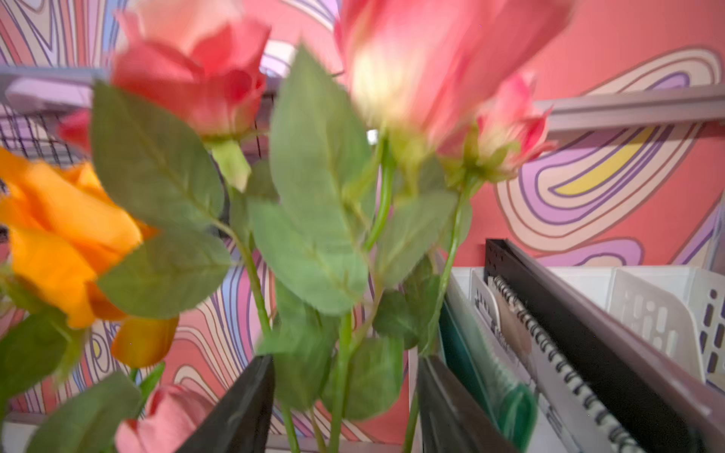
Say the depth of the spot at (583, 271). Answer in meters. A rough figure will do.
It's about 0.31 m away.
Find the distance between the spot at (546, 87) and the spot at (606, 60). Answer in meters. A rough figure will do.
Roughly 0.06 m in a straight line.
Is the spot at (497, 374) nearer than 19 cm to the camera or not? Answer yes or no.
Yes
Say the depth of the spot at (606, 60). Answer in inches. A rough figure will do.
Close to 11 in.
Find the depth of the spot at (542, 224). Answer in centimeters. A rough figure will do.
About 33 cm.
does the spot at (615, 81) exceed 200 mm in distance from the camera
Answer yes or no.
Yes
